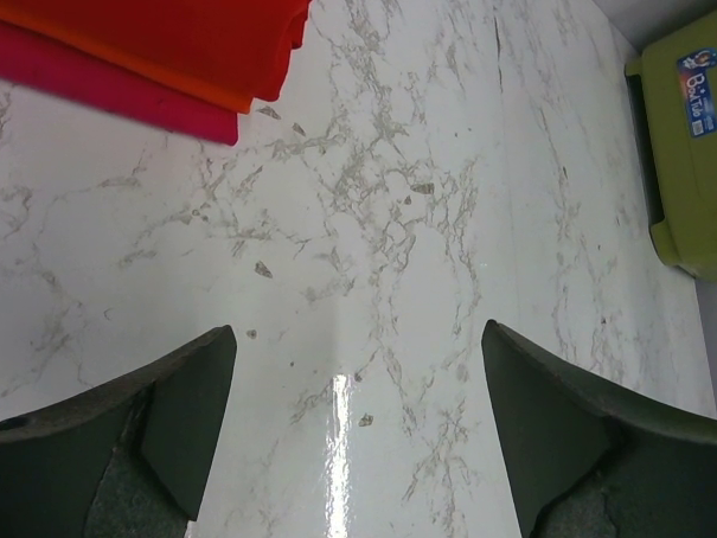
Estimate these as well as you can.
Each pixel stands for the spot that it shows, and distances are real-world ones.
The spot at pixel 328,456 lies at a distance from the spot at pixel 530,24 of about 501 mm.
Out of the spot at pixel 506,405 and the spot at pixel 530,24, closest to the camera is the spot at pixel 506,405.
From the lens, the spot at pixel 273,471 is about 222 mm away.
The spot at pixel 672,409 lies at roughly 81 mm from the camera.
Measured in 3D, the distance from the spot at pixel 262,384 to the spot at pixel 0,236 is 124 mm.
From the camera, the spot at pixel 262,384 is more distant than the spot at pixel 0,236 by 55 mm.
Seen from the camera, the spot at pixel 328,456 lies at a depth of 244 mm.
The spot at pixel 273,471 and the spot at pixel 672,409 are 186 mm apart.
